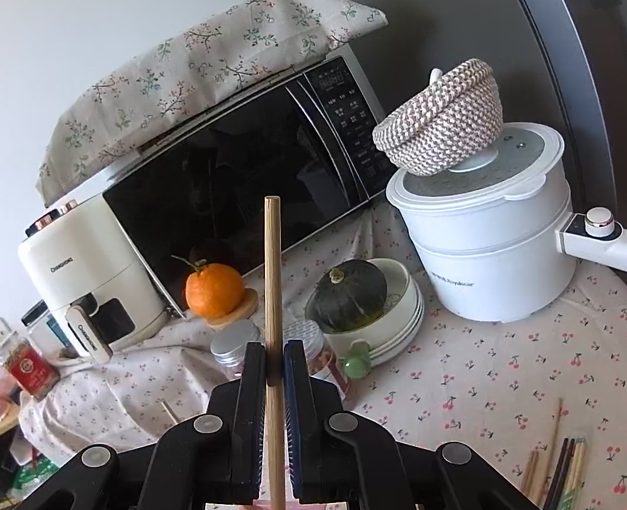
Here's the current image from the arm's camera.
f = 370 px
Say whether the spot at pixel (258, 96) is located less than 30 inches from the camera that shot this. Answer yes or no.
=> Yes.
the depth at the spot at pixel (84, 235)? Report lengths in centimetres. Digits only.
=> 55.0
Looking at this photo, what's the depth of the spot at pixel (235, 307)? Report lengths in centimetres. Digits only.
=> 48.4
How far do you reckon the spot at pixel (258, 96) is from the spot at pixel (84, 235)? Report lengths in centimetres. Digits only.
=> 38.4
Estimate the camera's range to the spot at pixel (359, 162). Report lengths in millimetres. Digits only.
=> 586
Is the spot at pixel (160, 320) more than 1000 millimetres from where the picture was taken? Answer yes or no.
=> No.
